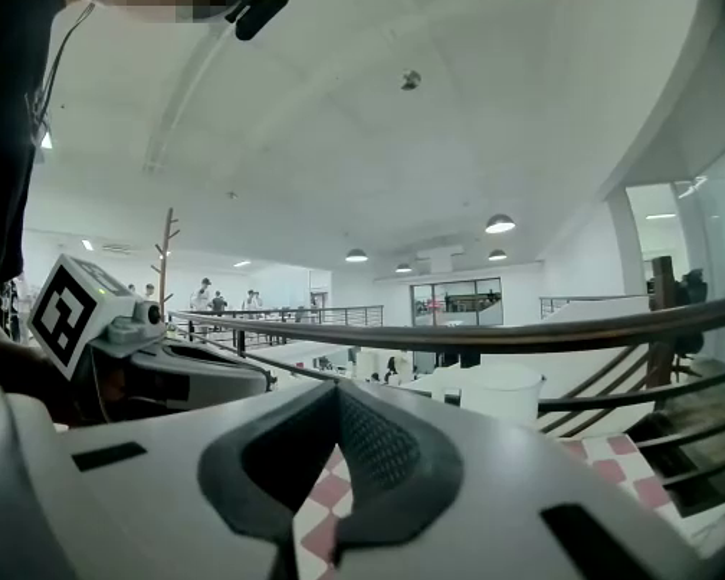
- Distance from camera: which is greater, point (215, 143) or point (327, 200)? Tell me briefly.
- The farther one is point (327, 200).
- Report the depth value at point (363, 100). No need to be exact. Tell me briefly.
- Point (363, 100) sits about 2.2 metres away.
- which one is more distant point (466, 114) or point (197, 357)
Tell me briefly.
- The farther one is point (466, 114).
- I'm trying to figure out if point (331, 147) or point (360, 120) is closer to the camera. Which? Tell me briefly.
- The nearer one is point (360, 120).
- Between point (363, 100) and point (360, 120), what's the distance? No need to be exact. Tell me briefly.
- Around 0.3 metres, point to point.
